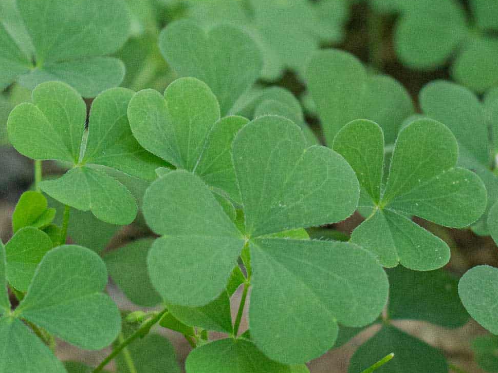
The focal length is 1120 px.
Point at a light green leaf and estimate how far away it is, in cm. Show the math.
Location: (410, 190)
Endpoints: (370, 121), (439, 267)
Span in the image = sqrt((439 - 370)^2 + (267 - 121)^2) = 161 px
Physical span: about 1.7 cm
Distance = focal length * physical span / span in the image = 1120 * 1.7 / 161 = 11.8 cm
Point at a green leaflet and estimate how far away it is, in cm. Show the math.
Location: (274, 262)
Endpoints: (171, 173), (368, 321)
Span in the image = sqrt((368 - 171)^2 + (321 - 173)^2) = 246 px
Physical span: about 2.4 cm
Distance = focal length * physical span / span in the image = 1120 * 2.4 / 246 = 10.9 cm
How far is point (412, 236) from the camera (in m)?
0.118
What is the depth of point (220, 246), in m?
0.106
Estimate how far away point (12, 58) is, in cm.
13.4
